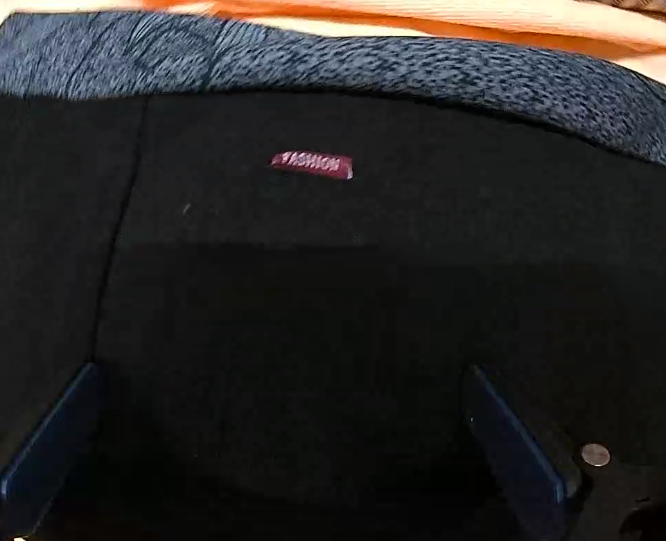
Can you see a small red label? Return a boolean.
true
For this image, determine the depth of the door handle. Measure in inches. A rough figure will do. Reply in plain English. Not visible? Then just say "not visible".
not visible
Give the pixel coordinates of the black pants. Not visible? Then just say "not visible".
(x=345, y=286)
